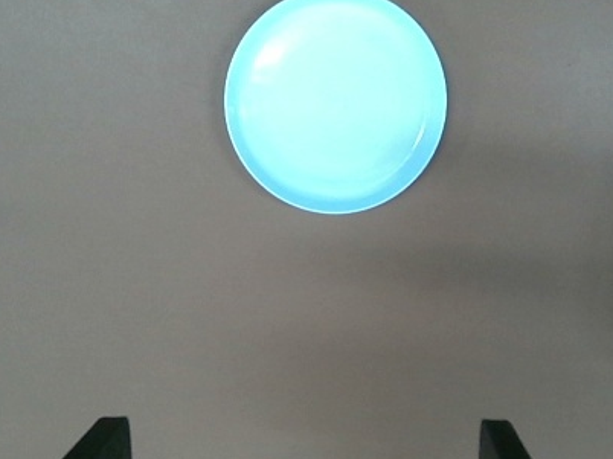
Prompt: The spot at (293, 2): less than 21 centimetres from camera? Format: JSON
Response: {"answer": false}

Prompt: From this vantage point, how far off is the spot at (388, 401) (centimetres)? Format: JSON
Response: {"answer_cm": 57.8}

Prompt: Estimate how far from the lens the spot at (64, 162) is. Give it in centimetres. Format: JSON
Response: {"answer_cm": 52.5}

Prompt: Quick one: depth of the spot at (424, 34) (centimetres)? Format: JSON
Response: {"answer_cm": 47.6}

